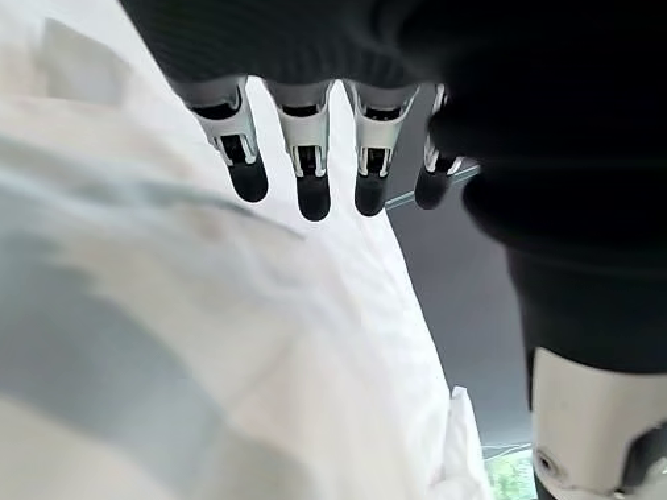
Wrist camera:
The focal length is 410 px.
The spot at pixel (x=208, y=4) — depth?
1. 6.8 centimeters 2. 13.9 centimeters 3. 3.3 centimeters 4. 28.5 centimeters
1.
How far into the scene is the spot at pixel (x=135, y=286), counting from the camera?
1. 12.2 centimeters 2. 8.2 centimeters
1.
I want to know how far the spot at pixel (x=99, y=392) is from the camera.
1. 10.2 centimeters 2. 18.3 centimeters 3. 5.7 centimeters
1.
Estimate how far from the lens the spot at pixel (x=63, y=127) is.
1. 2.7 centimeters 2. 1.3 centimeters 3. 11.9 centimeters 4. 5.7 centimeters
3.
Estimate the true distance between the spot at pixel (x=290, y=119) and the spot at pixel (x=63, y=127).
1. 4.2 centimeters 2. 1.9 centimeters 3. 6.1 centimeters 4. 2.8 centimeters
3.
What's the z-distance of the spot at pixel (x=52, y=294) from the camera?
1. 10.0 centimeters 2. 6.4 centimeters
1.
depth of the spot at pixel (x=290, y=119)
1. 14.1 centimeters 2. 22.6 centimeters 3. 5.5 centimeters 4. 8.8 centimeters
1.
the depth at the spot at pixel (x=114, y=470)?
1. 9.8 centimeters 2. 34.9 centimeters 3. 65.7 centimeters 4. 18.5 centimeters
1.
